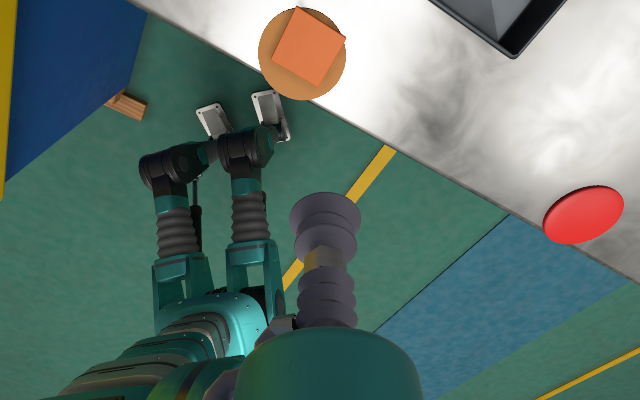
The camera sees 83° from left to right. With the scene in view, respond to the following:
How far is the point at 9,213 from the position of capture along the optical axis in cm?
152.7

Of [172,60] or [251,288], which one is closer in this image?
[251,288]

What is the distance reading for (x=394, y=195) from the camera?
1474 millimetres

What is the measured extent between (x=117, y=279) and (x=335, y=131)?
4.348 ft

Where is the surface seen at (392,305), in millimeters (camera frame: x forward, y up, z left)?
(1903, -559, -384)

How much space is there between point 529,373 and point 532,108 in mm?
2576

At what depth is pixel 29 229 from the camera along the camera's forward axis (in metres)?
1.58

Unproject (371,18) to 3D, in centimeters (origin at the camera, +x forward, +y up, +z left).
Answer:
(31.1, 15.7, -4.5)

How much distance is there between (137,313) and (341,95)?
6.602 ft

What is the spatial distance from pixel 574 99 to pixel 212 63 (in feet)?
3.47

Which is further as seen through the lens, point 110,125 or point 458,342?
point 458,342

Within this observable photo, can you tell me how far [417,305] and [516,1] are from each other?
1.78m

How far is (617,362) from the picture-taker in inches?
87.46

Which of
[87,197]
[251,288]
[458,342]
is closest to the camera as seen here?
[251,288]

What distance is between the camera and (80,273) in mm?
1751

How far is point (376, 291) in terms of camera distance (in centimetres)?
183.5

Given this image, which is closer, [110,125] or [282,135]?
[282,135]

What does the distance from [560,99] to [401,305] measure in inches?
66.69

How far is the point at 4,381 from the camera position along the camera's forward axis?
2.37 m

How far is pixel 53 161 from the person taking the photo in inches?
54.16

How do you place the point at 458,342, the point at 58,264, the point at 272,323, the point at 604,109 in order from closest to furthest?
the point at 272,323 → the point at 604,109 → the point at 58,264 → the point at 458,342

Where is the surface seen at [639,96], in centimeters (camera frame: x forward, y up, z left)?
(35.3, 10.2, -31.4)

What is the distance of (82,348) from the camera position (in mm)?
2142
